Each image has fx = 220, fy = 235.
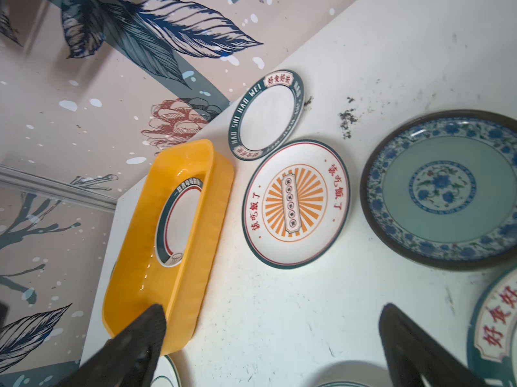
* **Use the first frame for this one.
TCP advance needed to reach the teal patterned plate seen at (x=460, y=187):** 12.7 cm.
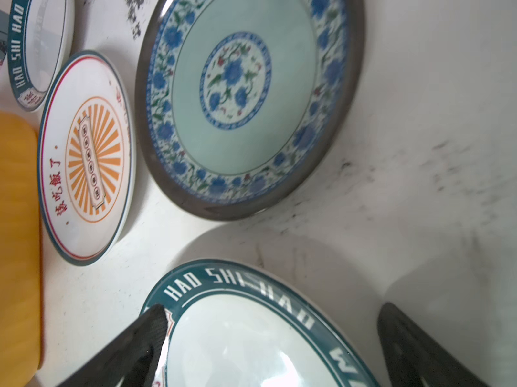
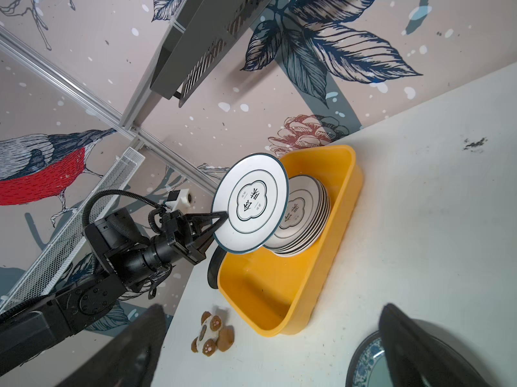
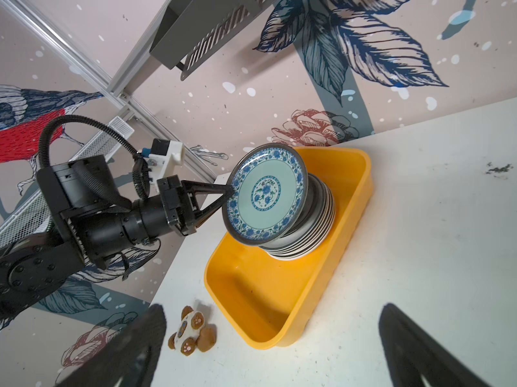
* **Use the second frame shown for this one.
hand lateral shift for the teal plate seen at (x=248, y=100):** 1.3 cm to the left.
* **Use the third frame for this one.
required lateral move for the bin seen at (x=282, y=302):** Right.
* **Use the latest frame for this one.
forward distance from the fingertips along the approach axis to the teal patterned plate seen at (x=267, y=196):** 23.0 cm.
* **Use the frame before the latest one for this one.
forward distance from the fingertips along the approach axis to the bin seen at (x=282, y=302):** 22.4 cm.
